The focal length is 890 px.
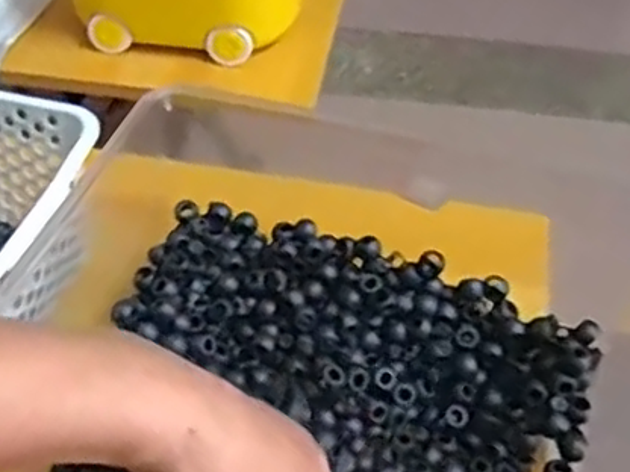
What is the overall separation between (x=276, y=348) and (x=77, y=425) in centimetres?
23.2

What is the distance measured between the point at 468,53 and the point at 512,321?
1.27 meters

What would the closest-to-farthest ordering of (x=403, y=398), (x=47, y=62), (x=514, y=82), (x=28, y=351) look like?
(x=28, y=351), (x=403, y=398), (x=47, y=62), (x=514, y=82)

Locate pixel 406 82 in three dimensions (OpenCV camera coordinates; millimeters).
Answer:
(175, -297, 1739)

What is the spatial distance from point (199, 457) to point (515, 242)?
0.36m

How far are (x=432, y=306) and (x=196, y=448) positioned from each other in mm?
238

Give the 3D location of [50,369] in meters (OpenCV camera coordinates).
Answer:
(-0.086, 0.044, 0.283)

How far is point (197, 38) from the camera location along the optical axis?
783 millimetres

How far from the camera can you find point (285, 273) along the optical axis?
0.53 m

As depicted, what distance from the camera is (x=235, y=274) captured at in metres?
0.53

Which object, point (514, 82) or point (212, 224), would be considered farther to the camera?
point (514, 82)

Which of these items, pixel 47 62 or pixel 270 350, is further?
pixel 47 62

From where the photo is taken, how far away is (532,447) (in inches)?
19.79

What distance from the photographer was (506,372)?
517mm

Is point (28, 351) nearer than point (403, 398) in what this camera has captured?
Yes

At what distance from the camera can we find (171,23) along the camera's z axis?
0.78m

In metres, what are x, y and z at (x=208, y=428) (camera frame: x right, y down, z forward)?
(-0.039, 0.070, 0.323)

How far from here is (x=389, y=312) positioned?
1.716ft

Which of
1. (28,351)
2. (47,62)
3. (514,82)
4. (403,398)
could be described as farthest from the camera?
(514,82)

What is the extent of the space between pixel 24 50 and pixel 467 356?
0.51 m

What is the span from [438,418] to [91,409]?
27.1cm

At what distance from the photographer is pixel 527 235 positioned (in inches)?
24.76

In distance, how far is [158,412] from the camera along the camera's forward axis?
0.31 meters
